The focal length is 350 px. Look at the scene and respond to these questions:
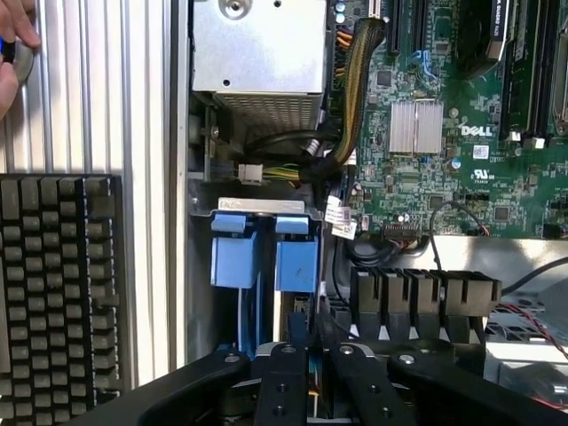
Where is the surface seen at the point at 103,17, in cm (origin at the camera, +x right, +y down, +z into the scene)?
(-17.5, -19.4, 33.5)

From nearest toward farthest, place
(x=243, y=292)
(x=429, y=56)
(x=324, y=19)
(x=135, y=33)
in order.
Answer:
(x=324, y=19), (x=243, y=292), (x=429, y=56), (x=135, y=33)

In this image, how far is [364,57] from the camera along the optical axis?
8.87 inches

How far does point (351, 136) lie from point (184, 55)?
0.120 metres

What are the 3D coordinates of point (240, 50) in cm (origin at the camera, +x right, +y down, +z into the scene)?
(-2.1, -7.9, 16.5)

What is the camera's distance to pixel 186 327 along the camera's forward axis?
17.8 cm

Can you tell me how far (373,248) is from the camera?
320 mm

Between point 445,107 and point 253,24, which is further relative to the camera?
point 445,107

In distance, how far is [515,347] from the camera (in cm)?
23.9

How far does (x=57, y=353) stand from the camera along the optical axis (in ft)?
1.085

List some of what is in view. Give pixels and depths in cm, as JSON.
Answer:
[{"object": "keyboard", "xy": [59, 284], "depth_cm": 32.3}, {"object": "green motherboard", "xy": [444, 132], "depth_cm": 30.5}, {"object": "disk", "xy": [296, 265], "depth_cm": 18.2}]

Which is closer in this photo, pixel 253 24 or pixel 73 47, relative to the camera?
pixel 253 24

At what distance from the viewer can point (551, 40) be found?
11.22 inches

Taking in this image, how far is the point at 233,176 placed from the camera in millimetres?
196

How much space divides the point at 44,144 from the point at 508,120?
43.3 centimetres

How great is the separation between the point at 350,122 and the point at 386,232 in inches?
4.73

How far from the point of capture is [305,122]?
0.237 metres

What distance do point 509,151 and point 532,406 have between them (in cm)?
28.7
